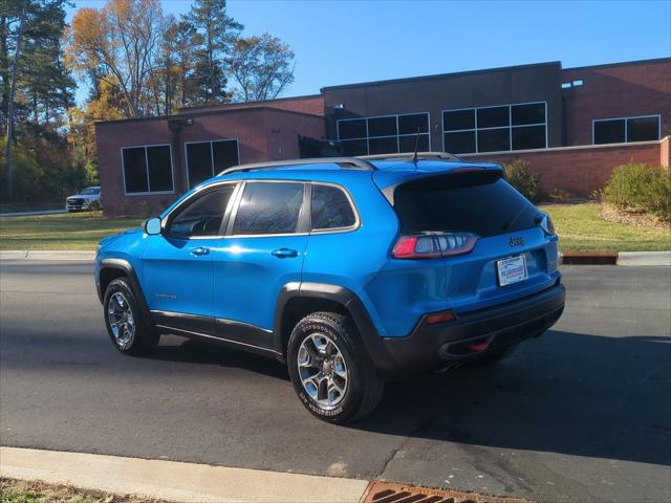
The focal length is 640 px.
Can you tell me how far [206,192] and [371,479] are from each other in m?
2.99

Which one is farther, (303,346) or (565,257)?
(565,257)

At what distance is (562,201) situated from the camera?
23.2 m

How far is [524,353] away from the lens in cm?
601

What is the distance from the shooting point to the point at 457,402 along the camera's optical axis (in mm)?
4895

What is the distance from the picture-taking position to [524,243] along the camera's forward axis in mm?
4531

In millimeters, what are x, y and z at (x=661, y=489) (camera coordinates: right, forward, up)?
(1799, 3529, -1318)

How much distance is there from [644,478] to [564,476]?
445mm

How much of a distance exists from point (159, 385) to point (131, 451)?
1365 millimetres

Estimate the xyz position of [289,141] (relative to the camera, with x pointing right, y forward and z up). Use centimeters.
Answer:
(-203, 2848, 489)

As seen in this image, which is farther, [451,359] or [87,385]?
[87,385]

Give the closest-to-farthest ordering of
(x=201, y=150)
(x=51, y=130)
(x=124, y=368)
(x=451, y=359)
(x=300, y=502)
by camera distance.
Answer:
(x=300, y=502), (x=451, y=359), (x=124, y=368), (x=201, y=150), (x=51, y=130)

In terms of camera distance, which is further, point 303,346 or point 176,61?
point 176,61

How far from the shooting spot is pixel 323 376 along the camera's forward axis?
449 centimetres

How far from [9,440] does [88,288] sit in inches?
257

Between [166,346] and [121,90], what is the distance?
60309 millimetres

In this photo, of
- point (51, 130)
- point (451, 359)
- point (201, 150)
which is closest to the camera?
point (451, 359)

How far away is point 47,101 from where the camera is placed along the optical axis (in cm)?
6384

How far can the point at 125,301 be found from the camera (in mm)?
6258

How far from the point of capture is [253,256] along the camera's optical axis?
4.84 meters

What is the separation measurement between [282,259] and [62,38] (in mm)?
62088

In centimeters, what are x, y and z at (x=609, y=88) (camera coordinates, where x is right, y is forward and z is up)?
(1288, 3000, 766)

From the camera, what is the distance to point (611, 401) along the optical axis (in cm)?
477
